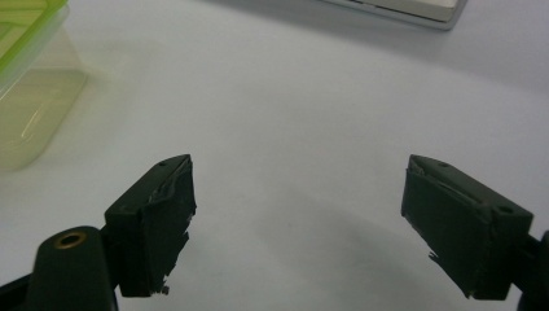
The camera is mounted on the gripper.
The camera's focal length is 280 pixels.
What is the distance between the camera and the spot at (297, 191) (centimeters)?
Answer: It's about 14.3 cm away.
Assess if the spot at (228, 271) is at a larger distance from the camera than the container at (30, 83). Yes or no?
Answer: no
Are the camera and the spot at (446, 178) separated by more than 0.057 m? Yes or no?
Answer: yes
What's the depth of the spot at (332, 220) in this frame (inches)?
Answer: Looks like 5.3 in.
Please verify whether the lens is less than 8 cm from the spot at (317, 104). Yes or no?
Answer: no
